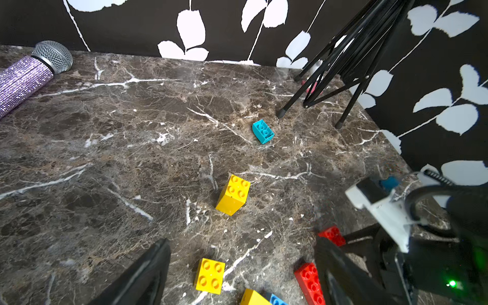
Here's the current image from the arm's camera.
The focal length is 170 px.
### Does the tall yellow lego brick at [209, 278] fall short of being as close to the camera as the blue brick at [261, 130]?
no

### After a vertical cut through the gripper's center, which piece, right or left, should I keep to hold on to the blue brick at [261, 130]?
right

